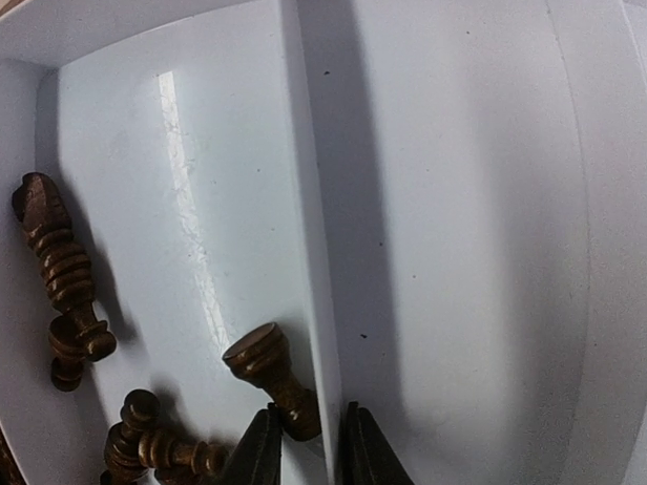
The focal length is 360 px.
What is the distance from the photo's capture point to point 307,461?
8.9 centimetres

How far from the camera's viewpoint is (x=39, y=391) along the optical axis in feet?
0.271

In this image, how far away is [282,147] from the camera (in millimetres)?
89

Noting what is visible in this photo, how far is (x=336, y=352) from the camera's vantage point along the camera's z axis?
3.56 inches

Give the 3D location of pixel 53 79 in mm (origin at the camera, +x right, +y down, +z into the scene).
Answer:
(-88, -54, 86)

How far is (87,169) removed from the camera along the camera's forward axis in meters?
0.089

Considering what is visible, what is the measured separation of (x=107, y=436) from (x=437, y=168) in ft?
0.433

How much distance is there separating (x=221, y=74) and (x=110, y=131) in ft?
0.117

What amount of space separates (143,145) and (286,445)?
9.0 centimetres

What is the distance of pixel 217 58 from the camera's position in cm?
8.2

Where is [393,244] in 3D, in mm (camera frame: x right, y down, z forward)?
(18, 0, 91)

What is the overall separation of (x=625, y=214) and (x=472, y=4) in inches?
3.09

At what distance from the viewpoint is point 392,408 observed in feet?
0.310

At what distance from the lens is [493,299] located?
0.090 m

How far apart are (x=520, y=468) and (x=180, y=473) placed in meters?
0.111

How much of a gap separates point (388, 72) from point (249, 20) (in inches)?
1.54

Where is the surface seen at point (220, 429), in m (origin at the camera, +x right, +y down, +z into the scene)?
(-0.031, 0.057, 0.097)

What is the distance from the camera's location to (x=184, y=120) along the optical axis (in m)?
0.085
